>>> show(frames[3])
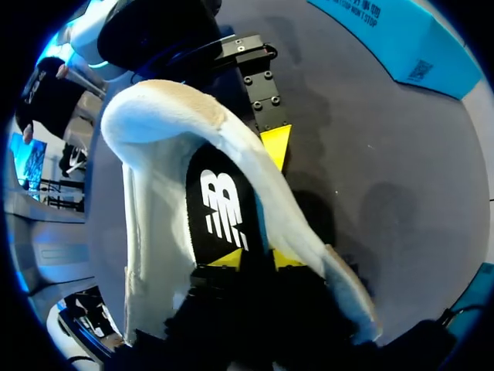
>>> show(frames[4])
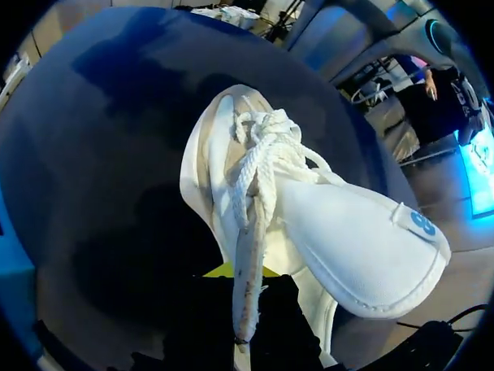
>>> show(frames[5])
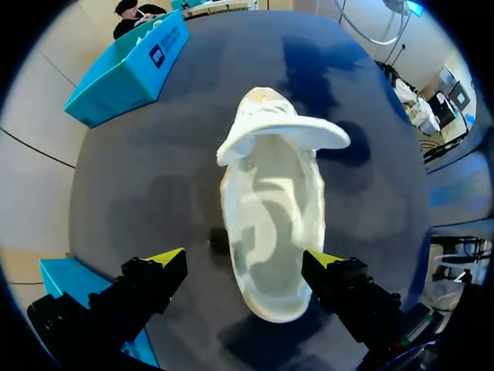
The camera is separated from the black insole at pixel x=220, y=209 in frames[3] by 0.107 m.
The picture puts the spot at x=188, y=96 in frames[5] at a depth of 0.284 m.
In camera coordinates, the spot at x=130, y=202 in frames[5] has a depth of 0.248 m.
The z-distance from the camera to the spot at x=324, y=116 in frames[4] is 0.291 m.
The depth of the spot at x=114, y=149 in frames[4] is 0.163 m.
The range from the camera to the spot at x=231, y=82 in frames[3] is 0.164 m.
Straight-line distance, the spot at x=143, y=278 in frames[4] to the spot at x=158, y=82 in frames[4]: 0.265 m.
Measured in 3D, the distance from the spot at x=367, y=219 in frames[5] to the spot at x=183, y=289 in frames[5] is 0.311 m.
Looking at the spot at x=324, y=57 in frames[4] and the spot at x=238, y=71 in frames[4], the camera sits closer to the spot at x=238, y=71 in frames[4].
